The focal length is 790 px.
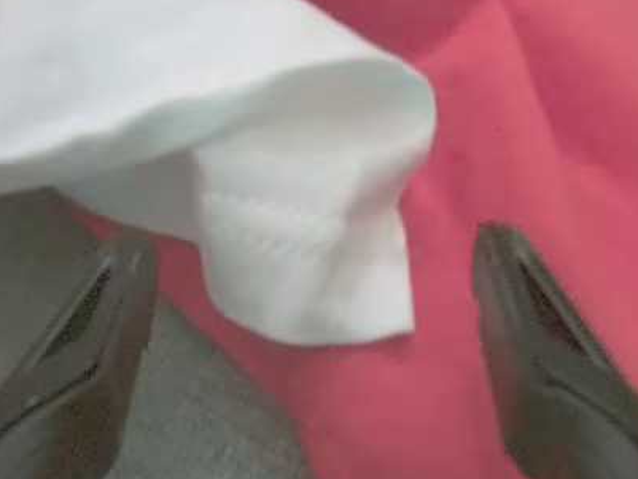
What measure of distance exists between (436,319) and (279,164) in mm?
36

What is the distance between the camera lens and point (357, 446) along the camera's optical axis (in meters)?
0.112

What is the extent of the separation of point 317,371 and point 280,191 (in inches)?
1.15

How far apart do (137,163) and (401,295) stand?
0.043 metres

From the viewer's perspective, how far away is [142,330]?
0.098 metres

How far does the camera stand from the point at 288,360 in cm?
12.1

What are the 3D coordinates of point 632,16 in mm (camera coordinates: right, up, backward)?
(65, 47, -162)

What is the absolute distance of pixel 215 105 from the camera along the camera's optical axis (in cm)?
10.1

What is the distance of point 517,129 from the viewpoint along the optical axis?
0.132 m

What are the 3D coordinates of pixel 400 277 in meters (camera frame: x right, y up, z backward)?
(0.012, -0.006, -0.117)

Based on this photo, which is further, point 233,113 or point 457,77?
point 457,77

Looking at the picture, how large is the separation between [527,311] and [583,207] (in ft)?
0.186

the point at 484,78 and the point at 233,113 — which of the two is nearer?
the point at 233,113

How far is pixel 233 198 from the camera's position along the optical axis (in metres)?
0.105

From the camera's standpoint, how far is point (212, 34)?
106 mm

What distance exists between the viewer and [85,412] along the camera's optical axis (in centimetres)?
8.0

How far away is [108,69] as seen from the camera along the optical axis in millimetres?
102

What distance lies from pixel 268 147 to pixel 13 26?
3.8 cm

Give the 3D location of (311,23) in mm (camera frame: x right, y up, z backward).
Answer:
(-1, 31, -110)
